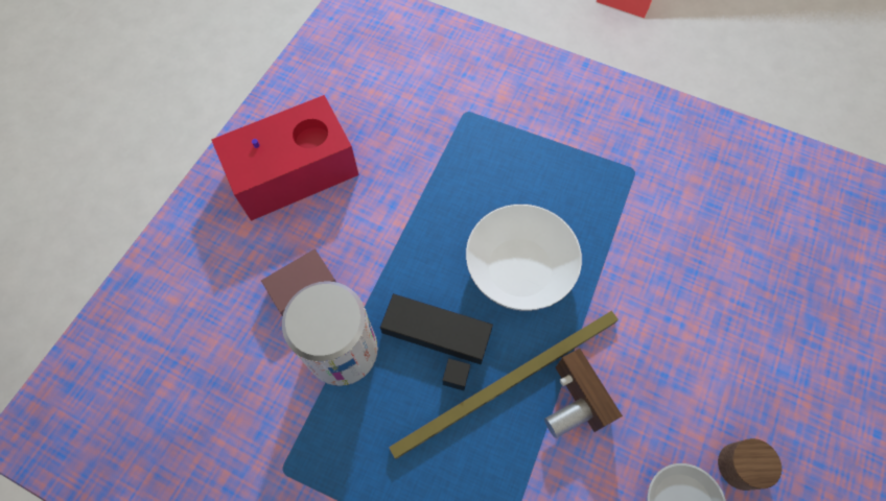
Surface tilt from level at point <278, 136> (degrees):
0
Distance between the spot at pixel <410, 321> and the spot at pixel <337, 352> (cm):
11.7
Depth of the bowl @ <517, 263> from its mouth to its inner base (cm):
3.4
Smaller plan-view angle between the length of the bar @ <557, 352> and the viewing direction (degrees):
60
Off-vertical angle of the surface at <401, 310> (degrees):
90
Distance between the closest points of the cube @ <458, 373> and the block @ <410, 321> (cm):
0.8
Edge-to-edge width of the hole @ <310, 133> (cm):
4.0
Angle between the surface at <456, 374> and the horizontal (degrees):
0
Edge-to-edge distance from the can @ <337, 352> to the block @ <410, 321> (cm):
0.8
